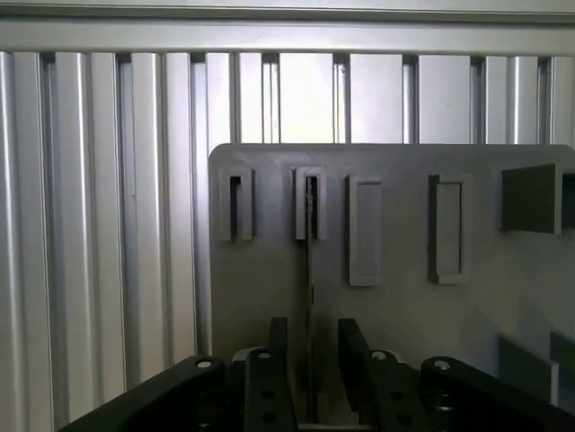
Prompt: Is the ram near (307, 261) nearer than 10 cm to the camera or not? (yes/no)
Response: No.

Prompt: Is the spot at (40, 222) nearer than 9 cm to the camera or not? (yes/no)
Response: No.

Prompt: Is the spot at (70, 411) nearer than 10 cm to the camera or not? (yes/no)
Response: No.

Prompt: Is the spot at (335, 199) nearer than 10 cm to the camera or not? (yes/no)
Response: No.

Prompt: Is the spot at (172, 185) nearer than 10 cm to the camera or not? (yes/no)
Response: No.

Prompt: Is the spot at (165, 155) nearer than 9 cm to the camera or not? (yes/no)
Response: No.

